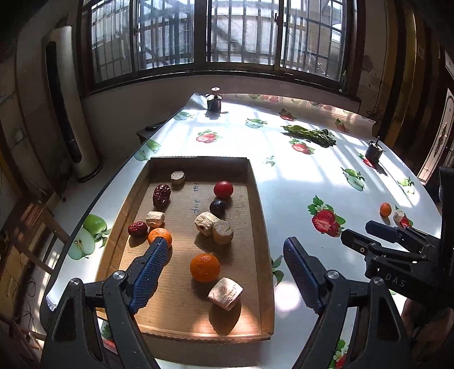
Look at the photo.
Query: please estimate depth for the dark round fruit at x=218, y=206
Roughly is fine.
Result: ~26 centimetres.
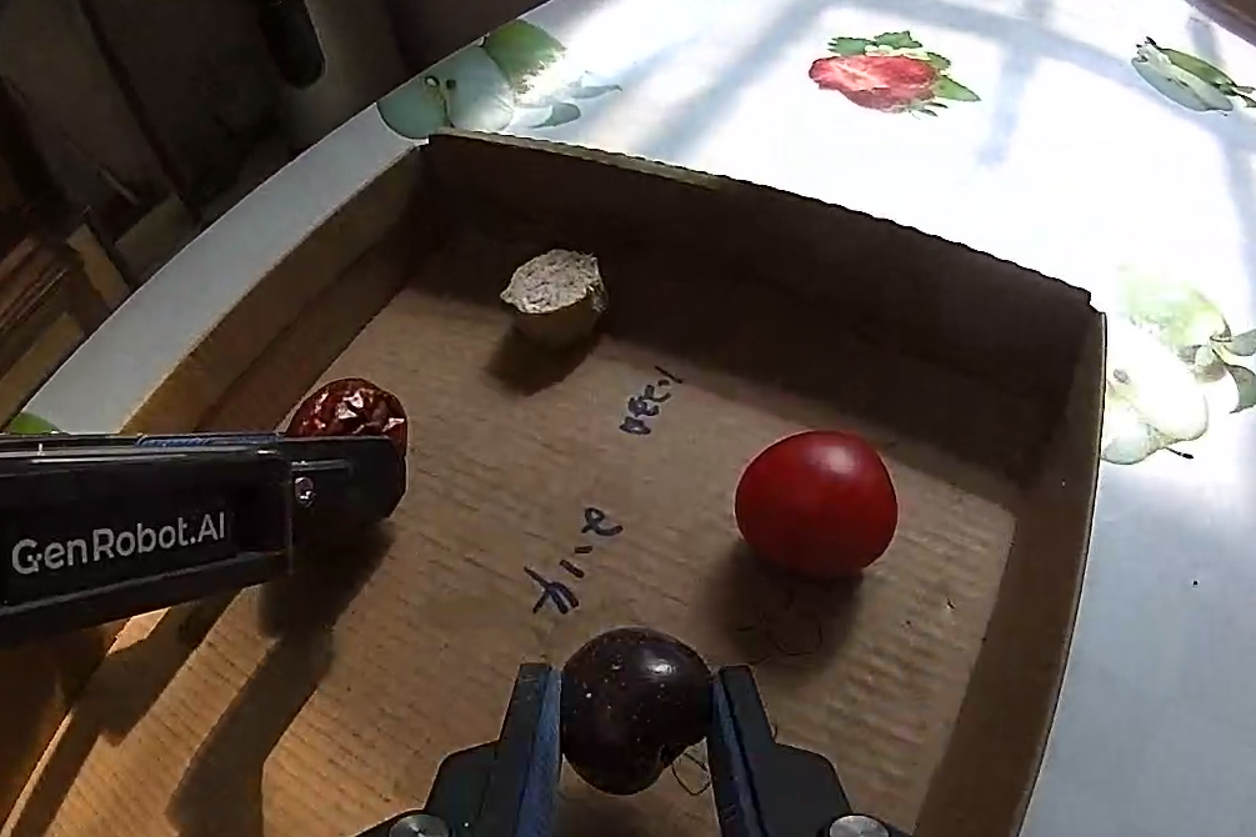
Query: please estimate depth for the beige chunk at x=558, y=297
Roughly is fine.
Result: ~19 centimetres.
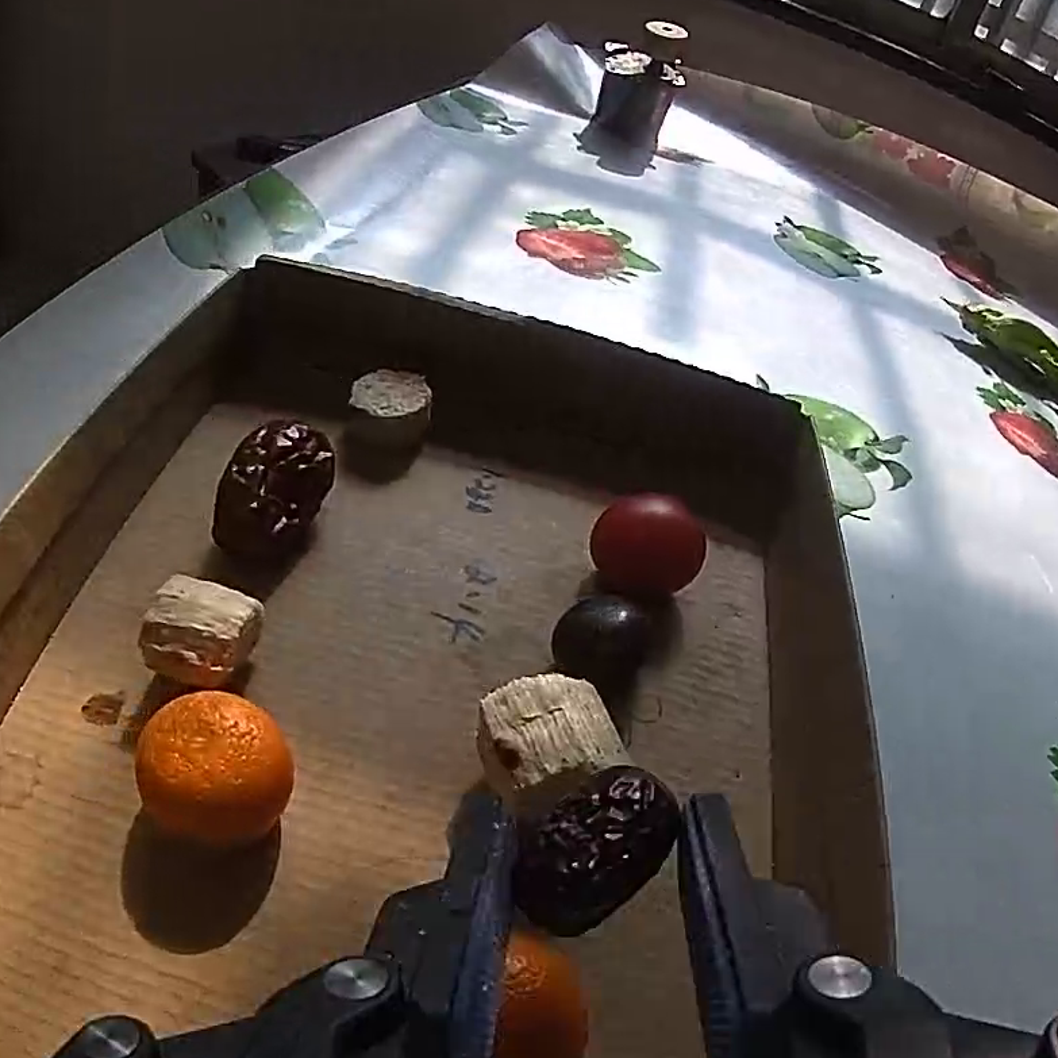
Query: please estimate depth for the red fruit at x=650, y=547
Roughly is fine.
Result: ~22 centimetres.
